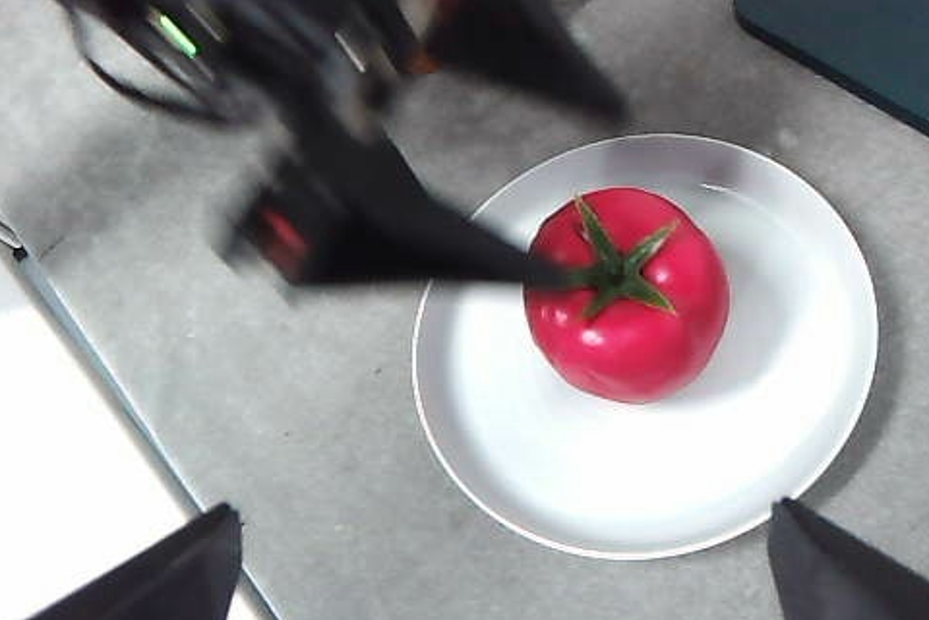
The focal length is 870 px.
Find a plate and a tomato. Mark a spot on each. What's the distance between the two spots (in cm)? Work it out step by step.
Plate: pixel (599, 477), depth ≈ 34.1 cm
Tomato: pixel (633, 330), depth ≈ 29.7 cm
Difference in the image plane ≈ 5.9 cm
Depth difference = 34.1 − 29.7 = 4.4 cm
Straight-line distance = √(difference in the image plane² + depth difference²) = √(5.9² + 4.4²) = 7.4 cm
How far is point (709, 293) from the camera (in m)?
0.303
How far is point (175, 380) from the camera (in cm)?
43.3
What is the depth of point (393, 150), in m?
0.262
